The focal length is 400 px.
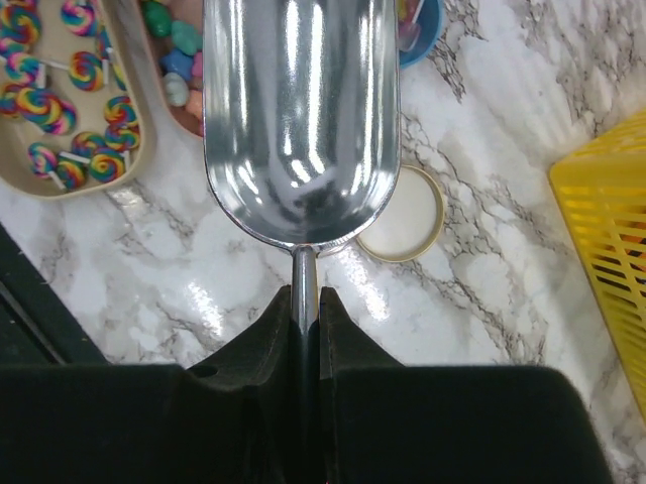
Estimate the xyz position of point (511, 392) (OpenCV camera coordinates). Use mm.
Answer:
(16, 13, 33)

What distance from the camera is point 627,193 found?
29.3 centimetres

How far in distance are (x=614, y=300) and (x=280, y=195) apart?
0.405 m

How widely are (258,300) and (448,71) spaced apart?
26.1 cm

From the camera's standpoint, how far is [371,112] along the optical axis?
0.374 ft

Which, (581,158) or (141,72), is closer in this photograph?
(141,72)

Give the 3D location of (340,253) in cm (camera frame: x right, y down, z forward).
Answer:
(1.3, 0.8, 35.5)

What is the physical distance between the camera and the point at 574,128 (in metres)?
0.378

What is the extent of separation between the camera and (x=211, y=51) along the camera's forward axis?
0.110 m

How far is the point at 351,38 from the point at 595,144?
1.135 feet

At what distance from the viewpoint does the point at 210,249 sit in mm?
333

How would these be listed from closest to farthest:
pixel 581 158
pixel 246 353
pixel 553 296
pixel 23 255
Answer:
pixel 246 353 < pixel 23 255 < pixel 581 158 < pixel 553 296

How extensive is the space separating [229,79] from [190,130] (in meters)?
0.189

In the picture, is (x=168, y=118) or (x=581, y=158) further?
(x=581, y=158)

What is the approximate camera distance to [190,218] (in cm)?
32.5

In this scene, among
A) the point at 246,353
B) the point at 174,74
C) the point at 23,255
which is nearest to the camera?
the point at 246,353

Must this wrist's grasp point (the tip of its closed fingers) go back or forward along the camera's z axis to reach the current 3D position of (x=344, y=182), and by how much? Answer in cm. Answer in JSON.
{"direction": "back", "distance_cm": 3.7}

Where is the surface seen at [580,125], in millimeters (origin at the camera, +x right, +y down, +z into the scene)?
(247, -115, 379)

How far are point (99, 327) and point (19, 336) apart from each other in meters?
0.061

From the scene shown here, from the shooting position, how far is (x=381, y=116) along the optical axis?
0.115 metres

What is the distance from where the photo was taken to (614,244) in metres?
0.335

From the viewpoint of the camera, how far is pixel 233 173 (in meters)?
0.111

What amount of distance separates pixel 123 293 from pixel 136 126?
0.444ft

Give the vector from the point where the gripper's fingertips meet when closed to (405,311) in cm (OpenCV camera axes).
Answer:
(8.2, 4.4, 22.8)

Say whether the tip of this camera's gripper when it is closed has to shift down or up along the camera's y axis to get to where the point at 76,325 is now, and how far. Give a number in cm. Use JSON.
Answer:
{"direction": "down", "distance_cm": 4.7}

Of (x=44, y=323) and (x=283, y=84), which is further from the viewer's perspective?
(x=44, y=323)

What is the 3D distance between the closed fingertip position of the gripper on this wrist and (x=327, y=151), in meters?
0.060
